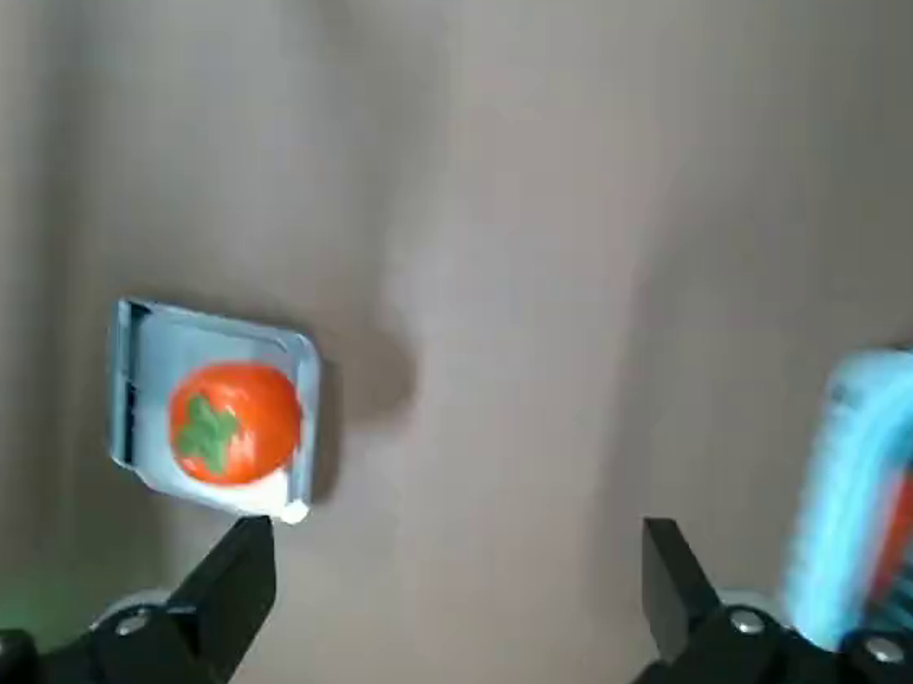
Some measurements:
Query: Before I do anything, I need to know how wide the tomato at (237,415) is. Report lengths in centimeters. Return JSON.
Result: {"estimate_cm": 8.0}
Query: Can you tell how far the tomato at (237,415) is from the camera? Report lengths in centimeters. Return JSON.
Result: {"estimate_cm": 37.8}
